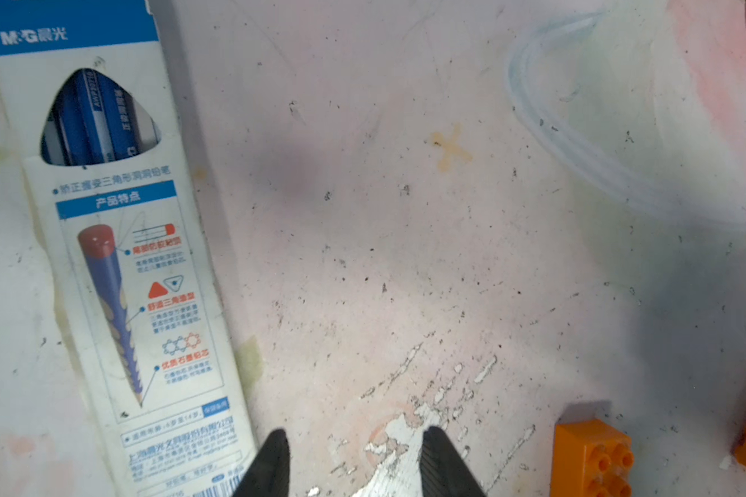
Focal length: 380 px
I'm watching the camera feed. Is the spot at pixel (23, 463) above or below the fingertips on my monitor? Below.
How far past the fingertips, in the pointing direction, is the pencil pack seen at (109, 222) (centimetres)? 5.0 centimetres.
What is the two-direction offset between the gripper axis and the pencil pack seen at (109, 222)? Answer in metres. 0.082 metres to the left / 0.031 metres up.
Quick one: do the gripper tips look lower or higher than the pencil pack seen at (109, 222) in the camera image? Lower.
